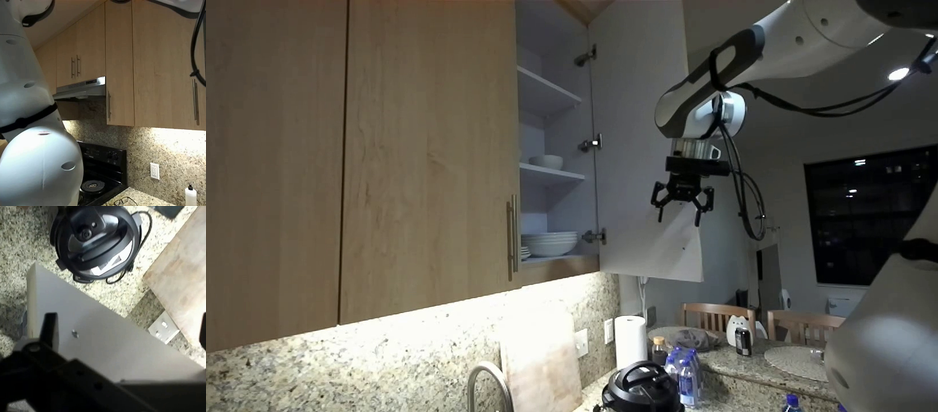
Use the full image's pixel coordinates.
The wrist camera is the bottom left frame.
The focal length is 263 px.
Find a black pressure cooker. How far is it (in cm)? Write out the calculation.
Pixel: (98, 236)
Edge pixels: (55, 215), (136, 256)
Span in pixels = √((136 − 55)² + (256 − 215)²) = 91 px
Actual span ≈ 24.9 cm
Depth = focal length × actual span ÷ span in pixels = 263 × 24.9 ÷ 91 = 72.0 cm
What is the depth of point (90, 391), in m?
0.083
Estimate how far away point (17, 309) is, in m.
1.115
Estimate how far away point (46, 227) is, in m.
0.906
